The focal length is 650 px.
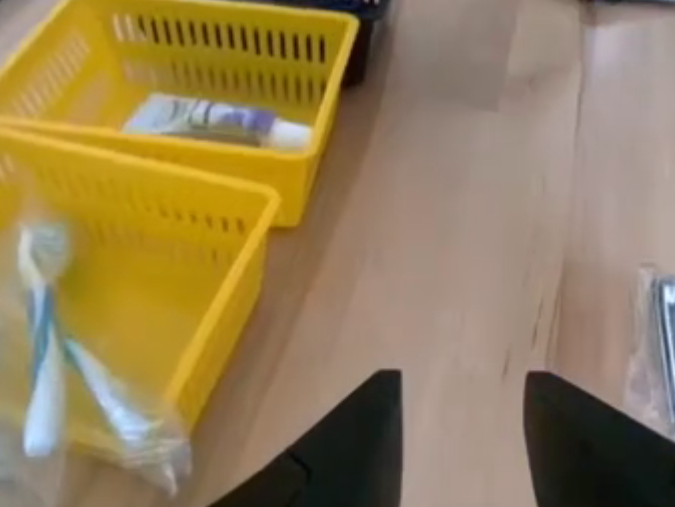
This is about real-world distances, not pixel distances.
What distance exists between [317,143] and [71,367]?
12.8 centimetres

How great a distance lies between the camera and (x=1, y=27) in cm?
44.7

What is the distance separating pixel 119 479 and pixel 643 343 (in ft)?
0.72

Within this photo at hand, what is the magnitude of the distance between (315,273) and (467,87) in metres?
0.17

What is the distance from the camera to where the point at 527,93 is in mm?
388

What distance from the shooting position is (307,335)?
0.921 feet

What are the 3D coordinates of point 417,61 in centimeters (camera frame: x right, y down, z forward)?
(5.1, -12.1, 41.2)

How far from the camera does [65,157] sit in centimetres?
27.7

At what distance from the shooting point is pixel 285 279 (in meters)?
0.30

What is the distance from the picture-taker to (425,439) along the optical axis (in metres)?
0.25

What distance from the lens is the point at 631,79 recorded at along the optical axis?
395mm

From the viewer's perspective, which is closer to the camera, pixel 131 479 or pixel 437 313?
pixel 131 479

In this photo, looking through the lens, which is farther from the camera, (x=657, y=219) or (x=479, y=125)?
(x=479, y=125)

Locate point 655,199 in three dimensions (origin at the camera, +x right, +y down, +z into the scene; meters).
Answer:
(0.168, -0.029, 0.327)

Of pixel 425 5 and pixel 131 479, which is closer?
pixel 131 479

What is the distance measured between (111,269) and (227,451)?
0.351 ft

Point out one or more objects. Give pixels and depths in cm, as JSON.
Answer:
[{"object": "bagged toothbrush", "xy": [43, 345], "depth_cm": 20.6}]

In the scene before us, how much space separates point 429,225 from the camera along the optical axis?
1.050 ft
